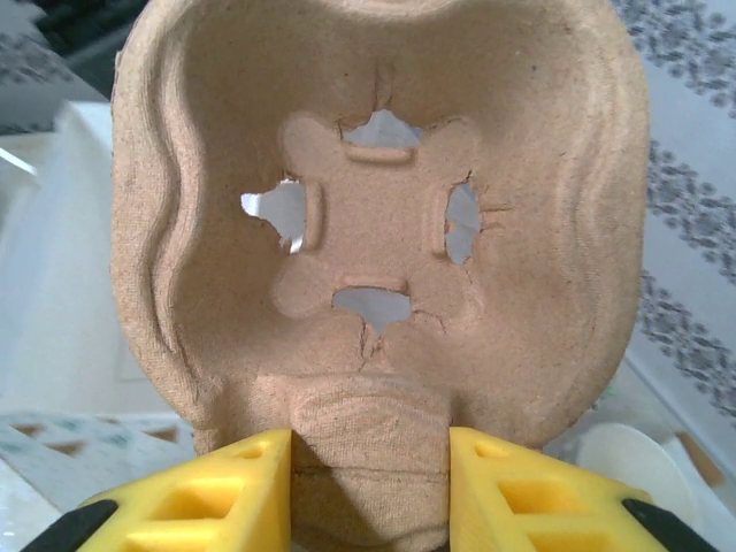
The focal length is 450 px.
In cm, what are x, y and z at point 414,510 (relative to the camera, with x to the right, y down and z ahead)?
(0.9, 4.5, 8.9)

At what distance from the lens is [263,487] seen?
0.222 ft

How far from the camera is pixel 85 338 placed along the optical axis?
18.49 inches

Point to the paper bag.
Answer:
(52, 265)

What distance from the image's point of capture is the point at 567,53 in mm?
90

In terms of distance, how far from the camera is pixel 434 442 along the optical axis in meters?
0.090

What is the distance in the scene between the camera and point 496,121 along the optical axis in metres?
0.110

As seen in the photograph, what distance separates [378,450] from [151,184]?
6.7 cm

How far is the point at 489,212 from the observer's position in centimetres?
11.6

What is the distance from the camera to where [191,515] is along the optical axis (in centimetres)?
7.1

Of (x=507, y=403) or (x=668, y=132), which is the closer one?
(x=507, y=403)

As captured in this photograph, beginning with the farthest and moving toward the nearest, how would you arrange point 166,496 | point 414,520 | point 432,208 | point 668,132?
point 668,132 → point 432,208 → point 414,520 → point 166,496

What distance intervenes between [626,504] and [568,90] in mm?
78

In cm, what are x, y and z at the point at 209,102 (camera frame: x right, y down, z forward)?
(-3.3, -3.7, 9.4)

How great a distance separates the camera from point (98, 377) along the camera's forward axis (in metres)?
0.449

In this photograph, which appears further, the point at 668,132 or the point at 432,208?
the point at 668,132

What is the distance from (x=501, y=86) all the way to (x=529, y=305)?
0.050m

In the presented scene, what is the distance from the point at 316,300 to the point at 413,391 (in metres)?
0.041
